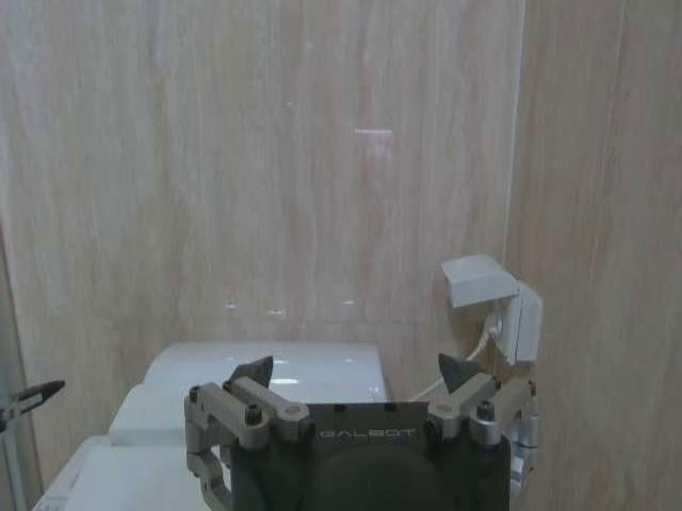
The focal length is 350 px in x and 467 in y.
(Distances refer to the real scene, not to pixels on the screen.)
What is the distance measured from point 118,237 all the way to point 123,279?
0.066 meters

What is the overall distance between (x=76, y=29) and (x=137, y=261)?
1.113 feet

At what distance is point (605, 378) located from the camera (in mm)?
430

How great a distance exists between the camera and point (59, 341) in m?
0.738

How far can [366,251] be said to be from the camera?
705 mm

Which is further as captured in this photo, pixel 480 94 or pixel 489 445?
pixel 480 94

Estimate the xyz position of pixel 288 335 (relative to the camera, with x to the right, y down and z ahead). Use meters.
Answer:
(-0.120, 0.118, 0.735)

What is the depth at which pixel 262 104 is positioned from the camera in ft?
2.157

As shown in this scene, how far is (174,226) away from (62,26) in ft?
1.092

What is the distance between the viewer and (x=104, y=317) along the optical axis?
0.728 metres

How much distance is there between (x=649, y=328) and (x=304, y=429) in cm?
42.3

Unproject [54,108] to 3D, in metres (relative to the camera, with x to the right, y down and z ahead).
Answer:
(-0.558, -0.222, 0.659)

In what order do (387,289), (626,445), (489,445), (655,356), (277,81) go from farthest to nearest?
(387,289) → (277,81) → (626,445) → (655,356) → (489,445)

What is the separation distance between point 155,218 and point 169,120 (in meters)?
0.149

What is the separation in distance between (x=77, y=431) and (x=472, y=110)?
3.303 ft

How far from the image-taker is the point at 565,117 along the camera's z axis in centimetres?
51.3

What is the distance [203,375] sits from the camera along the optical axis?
58.1 centimetres

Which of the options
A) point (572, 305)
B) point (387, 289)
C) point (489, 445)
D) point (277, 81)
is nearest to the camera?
point (489, 445)

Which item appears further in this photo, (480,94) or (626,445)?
(480,94)

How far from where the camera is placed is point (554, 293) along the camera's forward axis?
0.534m

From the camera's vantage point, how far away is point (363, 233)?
0.698 metres

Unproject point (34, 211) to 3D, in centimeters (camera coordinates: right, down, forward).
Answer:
(-62.7, -7.6, 69.1)
